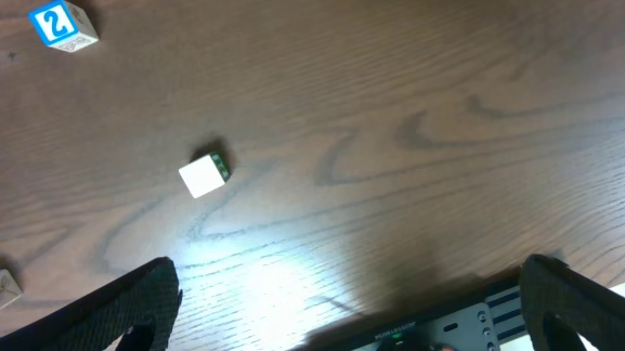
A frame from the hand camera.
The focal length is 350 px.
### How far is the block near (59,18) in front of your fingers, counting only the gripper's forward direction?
About 23.1 centimetres.

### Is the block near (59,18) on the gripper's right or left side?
Left.

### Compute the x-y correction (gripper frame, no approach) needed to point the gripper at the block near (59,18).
Left by 23.4 centimetres, then up by 5.4 centimetres.

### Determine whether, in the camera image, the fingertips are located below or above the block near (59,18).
Below.

